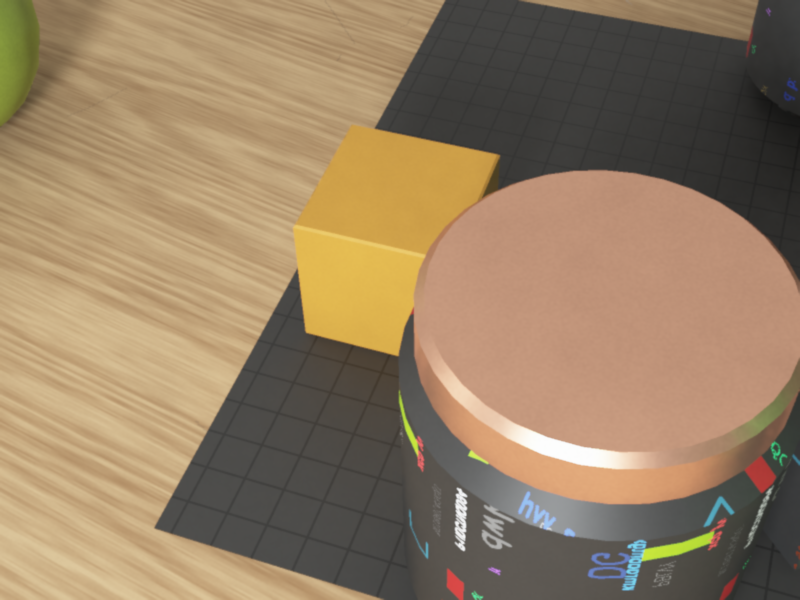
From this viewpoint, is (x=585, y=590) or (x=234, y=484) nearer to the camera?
(x=585, y=590)

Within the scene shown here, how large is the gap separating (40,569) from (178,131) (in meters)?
0.168

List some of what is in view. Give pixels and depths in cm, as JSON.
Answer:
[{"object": "jar", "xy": [595, 394], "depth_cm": 20.3}]

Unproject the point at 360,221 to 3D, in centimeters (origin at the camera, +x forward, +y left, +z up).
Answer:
(30.5, 1.0, 2.1)

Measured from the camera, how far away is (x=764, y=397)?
201mm

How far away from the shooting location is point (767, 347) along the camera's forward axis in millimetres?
209

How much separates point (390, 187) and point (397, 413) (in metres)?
0.062

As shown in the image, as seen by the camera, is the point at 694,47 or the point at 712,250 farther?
the point at 694,47

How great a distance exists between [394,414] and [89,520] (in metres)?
0.084

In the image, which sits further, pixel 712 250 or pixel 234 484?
pixel 234 484

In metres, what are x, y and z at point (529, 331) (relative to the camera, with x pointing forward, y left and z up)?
(0.212, -0.024, -0.006)

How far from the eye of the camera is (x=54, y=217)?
373 millimetres

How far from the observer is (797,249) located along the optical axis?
356 millimetres

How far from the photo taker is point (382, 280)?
1.012ft

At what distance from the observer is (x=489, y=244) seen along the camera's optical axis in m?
0.227

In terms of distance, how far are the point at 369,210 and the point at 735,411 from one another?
13.4cm

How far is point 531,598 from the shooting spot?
0.228 metres

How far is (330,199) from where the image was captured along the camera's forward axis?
311mm
